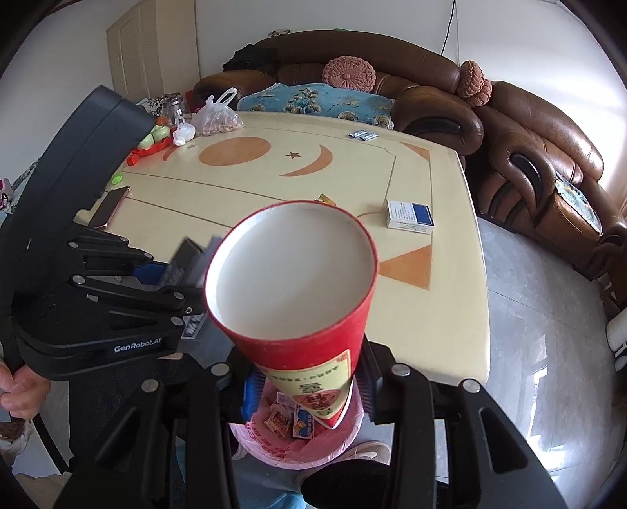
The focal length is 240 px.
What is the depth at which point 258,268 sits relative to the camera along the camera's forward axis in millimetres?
72

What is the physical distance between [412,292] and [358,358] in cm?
25.7

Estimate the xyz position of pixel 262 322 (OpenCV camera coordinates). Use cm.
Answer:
(-1.3, 1.5, 6.2)

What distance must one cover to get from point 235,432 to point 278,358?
41.3cm

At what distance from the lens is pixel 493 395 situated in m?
0.576

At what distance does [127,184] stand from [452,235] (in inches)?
32.17

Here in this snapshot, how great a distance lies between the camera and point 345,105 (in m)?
1.077

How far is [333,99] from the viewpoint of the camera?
44.51 inches

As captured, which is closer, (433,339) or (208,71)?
(433,339)

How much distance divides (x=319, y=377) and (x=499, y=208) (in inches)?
60.01

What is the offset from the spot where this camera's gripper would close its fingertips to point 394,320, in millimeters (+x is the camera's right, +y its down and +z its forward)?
(107, 35, 162)

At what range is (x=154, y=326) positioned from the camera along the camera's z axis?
90mm

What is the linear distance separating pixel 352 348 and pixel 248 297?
36 mm

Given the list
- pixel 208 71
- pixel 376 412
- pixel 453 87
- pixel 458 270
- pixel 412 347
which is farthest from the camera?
pixel 208 71

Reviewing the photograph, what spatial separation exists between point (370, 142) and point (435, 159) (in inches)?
8.02

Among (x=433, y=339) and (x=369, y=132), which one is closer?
(x=433, y=339)

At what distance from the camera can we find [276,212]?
0.081 metres

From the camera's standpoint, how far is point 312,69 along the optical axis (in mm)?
1350

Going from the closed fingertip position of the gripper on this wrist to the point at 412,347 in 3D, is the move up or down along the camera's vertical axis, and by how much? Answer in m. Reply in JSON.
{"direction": "down", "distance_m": 0.066}

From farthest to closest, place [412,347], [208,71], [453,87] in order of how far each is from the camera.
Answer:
1. [208,71]
2. [453,87]
3. [412,347]

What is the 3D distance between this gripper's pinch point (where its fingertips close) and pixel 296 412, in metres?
0.556

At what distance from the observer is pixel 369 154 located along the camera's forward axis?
0.582 meters

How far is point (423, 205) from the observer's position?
410 millimetres

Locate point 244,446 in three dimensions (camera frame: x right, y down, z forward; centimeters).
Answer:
(-11.8, 32.4, 32.6)

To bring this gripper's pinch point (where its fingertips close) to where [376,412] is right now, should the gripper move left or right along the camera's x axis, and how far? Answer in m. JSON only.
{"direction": "right", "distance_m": 0.020}

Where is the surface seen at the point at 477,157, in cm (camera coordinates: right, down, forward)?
(96.8, -62.3, 105.0)

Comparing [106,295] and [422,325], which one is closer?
[106,295]
